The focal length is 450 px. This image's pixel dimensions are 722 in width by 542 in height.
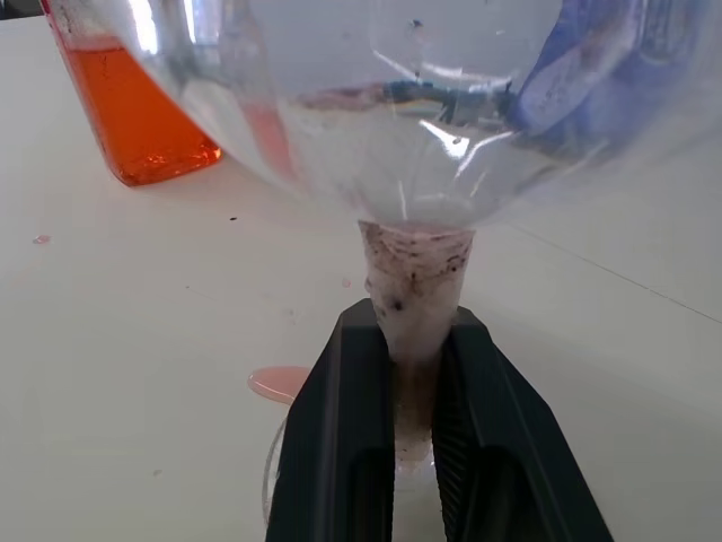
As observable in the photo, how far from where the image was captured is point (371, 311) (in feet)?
0.267

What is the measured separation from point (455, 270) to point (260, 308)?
0.414 ft

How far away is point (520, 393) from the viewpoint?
67 millimetres

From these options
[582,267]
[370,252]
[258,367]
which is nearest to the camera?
[370,252]

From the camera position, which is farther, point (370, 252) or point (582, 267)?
point (582, 267)

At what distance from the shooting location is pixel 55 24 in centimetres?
19.3

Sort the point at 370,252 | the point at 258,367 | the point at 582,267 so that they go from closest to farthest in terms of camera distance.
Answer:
the point at 370,252 < the point at 258,367 < the point at 582,267

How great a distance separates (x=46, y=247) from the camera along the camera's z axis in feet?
0.676

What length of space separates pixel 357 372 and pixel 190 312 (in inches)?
5.02

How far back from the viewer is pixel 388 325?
0.228 ft

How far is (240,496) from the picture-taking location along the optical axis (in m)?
0.122

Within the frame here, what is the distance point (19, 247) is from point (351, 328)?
0.203 meters

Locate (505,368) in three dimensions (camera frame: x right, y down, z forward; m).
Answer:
(0.024, 0.015, 0.070)

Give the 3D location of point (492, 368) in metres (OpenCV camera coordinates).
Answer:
(0.022, 0.015, 0.069)

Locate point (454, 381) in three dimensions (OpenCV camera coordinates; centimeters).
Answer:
(1.5, 1.7, 6.8)

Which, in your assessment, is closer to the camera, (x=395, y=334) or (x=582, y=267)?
(x=395, y=334)

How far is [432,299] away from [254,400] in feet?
0.321

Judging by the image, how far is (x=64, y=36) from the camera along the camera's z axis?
0.195 m

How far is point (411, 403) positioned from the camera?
77mm

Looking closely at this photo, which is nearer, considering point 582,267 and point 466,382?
point 466,382

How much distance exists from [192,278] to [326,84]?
0.144 metres

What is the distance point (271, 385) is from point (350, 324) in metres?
0.083

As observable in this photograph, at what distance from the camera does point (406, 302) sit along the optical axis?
2.58 inches
